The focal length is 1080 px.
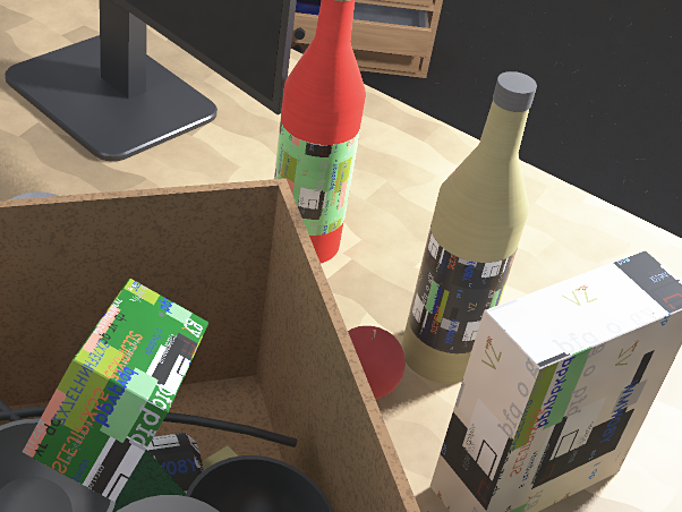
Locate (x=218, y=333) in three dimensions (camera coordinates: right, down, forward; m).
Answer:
(-0.105, 0.066, 0.917)

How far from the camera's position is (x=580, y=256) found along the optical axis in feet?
3.81

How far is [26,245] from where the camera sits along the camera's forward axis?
0.79 meters

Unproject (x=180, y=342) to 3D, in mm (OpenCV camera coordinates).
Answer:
(-101, 55, 678)

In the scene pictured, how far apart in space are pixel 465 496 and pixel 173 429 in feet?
0.82

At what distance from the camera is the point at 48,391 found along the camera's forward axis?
90.5cm

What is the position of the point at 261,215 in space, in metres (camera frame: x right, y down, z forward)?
(-0.062, -0.031, 0.841)

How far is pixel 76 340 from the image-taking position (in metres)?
0.87

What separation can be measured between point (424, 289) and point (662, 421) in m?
0.26

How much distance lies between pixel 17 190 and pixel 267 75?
0.30 meters

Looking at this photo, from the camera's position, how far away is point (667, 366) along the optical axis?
0.85 metres

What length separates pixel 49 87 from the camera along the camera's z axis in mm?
1249

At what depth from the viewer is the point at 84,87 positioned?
49.54 inches

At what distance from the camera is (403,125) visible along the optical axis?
130.4cm

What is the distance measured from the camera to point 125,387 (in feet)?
1.97
